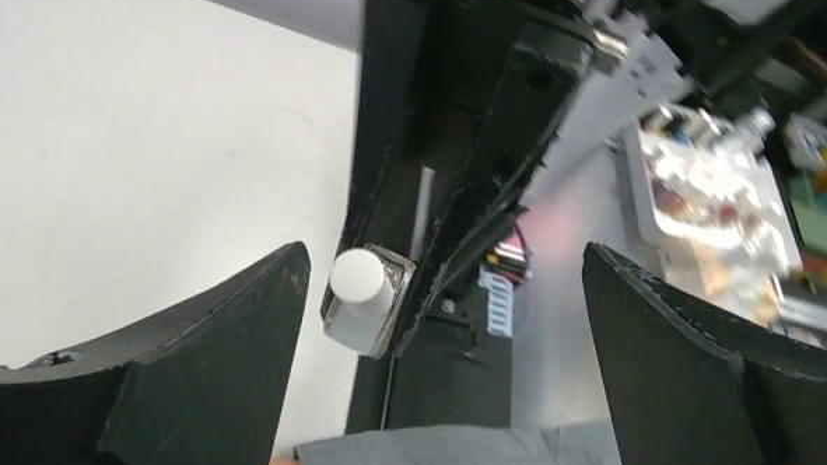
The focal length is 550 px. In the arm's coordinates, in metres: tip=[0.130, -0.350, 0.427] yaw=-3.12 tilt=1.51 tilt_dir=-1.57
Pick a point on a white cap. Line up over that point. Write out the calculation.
White cap: at (358, 280)
Going straight down, the gripper lands at: (398, 311)
Gap right in the picture ≈ -0.018 m
Gap up in the picture ≈ -0.004 m
Picture right, in the arm's axes = (cos(yaw), sin(yaw)) = (cos(-3.12), sin(-3.12)) = (-1.000, -0.022)
Picture up, in the arm's axes = (-sin(yaw), cos(yaw)) = (0.022, -1.000)
Move = gap right × picture right + gap up × picture up = -0.018 × (-1.000, -0.022) + (-0.004) × (0.022, -1.000) = (0.018, 0.004) m
Goal = tip + move = (0.130, -0.350) + (0.018, 0.004) = (0.148, -0.346) m
Length of the move = √(0.018² + 0.004²) = 0.018 m
Lined up already (within 0.02 m)? 0.018 < 0.02, so yes
